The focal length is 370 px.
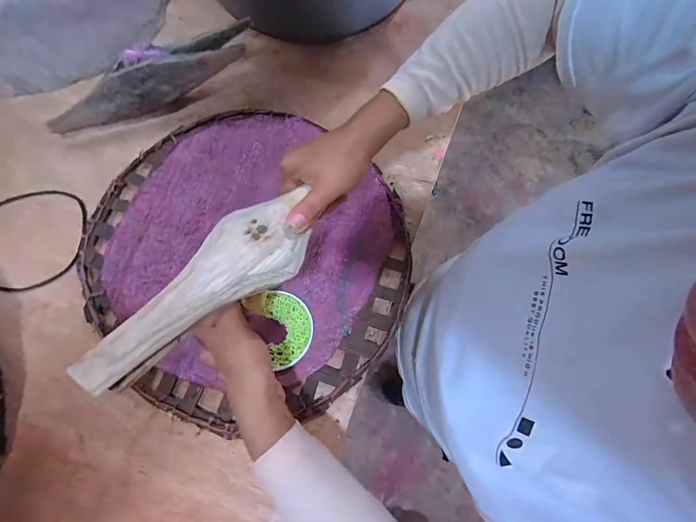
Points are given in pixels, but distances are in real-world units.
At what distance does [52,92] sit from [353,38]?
1.435ft

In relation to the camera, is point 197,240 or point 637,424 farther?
point 197,240

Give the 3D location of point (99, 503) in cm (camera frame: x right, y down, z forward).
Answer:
(-26.2, 25.5, 39.9)

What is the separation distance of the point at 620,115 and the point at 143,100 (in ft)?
1.660

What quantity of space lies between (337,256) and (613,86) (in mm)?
302

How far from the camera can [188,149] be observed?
0.489m

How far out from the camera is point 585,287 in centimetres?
23.4

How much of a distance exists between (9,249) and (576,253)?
1.999ft

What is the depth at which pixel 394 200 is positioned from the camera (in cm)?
47.0

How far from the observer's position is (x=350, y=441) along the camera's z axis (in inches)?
49.02

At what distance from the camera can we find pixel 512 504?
0.787 feet

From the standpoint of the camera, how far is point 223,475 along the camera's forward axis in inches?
15.65

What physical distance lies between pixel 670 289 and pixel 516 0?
0.238m

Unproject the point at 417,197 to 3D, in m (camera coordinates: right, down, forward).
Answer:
(0.091, -0.083, 0.486)

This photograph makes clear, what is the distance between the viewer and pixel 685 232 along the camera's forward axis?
189 millimetres

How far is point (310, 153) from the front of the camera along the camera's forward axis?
1.110 ft

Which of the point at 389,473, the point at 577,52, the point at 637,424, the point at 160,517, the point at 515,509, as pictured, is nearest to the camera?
the point at 637,424

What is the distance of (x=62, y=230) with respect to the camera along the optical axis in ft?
1.553

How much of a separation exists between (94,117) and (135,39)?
0.581ft

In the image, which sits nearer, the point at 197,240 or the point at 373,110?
the point at 373,110

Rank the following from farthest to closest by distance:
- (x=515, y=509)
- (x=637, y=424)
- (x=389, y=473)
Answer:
1. (x=389, y=473)
2. (x=515, y=509)
3. (x=637, y=424)

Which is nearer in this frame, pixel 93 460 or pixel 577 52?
pixel 577 52

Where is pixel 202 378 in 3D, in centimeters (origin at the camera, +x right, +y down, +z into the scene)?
(-16.0, 12.8, 41.3)
